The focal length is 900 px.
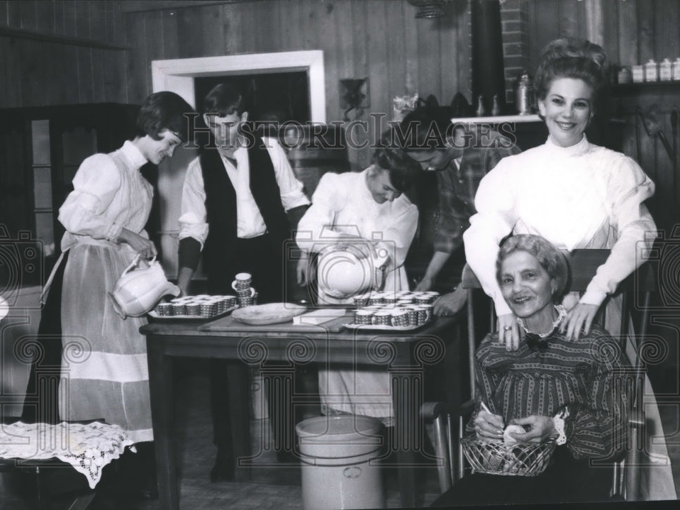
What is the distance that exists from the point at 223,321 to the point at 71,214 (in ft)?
2.87

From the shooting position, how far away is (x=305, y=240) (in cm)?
390

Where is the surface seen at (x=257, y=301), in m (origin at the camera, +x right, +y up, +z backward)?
(-0.36, -0.20, -3.92)

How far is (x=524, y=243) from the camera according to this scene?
327 centimetres

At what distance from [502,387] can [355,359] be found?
555mm

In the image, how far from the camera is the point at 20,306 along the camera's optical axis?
4.00 m

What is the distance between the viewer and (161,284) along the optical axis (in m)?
3.80

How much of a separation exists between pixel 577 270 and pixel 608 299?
0.51ft

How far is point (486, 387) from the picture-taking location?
3.16 metres

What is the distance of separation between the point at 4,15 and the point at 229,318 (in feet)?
5.64

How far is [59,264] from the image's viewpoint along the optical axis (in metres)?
3.97

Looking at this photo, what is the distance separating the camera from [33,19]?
402cm

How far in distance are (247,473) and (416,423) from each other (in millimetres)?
937

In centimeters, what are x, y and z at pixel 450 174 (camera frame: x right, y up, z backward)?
(46, 34, -372)

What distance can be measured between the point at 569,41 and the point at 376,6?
830 millimetres

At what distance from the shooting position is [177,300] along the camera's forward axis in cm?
376

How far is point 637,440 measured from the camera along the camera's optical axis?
11.0ft

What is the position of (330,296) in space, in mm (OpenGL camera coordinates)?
(-39, -176, -3832)
